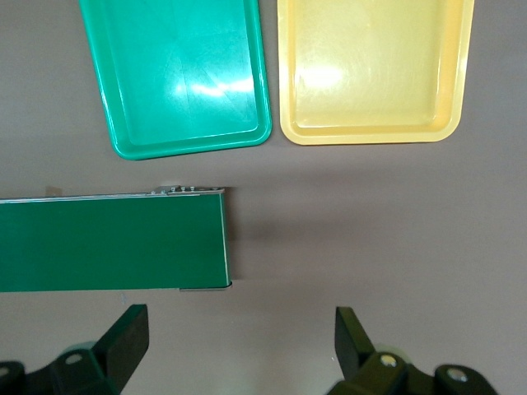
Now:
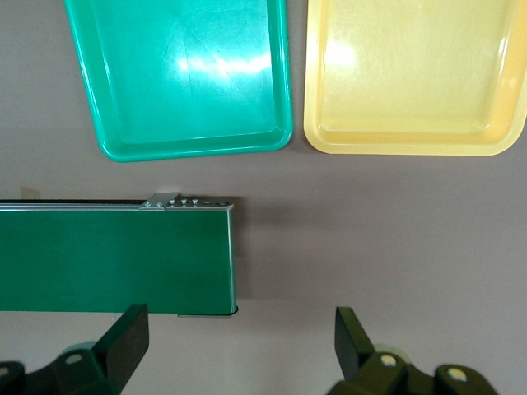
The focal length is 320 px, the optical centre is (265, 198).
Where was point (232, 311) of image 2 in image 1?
[227, 284]
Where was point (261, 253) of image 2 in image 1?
[251, 237]
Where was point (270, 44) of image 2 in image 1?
[250, 58]
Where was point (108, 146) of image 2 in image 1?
[119, 147]
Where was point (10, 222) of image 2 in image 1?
[39, 211]
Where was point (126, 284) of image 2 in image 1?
[135, 262]
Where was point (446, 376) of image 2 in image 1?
on the gripper
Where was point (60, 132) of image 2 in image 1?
[80, 138]
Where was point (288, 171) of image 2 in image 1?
[271, 163]
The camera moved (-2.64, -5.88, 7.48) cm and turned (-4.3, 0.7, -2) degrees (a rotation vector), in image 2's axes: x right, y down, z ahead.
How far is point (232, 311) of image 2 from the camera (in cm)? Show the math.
Same point in image 1: (227, 284)
Lens distortion: small
Corrected for the turn = (227, 284) rotated by (4.3, -0.7, 2) degrees = (221, 257)
Disparity in y = 257 − 311 = -54 px
Pixels from centre = 257 − 198 = 59 px
Depth = (focal length × move down − pixels from centre × move ahead) ÷ disparity = (320 × (-5.88) − 59 × 7.48) ÷ (-54) = (-1881.6 − 441.32) ÷ (-54) = -2322.92 ÷ (-54) = 43.0 cm
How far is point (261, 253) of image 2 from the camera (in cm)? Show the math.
Same point in image 1: (251, 237)
Lens distortion: small
Corrected for the turn = (251, 237) rotated by (4.3, -0.7, 2) degrees = (246, 212)
Disparity in y = 212 − 253 = -41 px
Pixels from centre = 212 − 198 = 14 px
Depth = (focal length × move down − pixels from centre × move ahead) ÷ disparity = (320 × (-5.88) − 14 × 7.48) ÷ (-41) = (-1881.6 − 104.72) ÷ (-41) = -1986.32 ÷ (-41) = 48.4 cm
